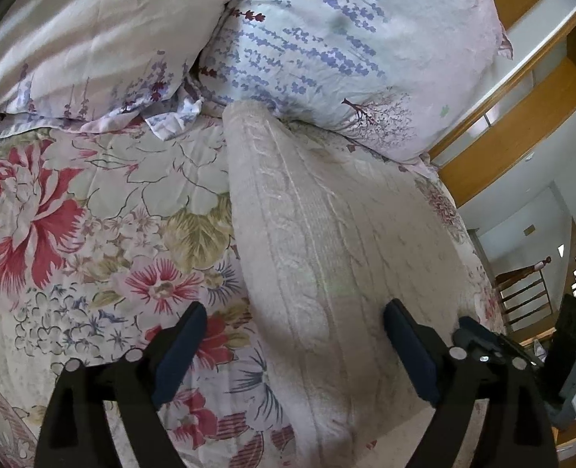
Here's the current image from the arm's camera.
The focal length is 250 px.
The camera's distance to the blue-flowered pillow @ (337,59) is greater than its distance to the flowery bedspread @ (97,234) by 8.6 cm.
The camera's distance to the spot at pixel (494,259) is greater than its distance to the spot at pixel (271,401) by 311.7 cm.
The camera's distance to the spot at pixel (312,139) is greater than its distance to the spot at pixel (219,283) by 13.6 cm.
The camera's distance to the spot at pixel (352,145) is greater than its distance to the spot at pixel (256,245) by 20.0 cm.
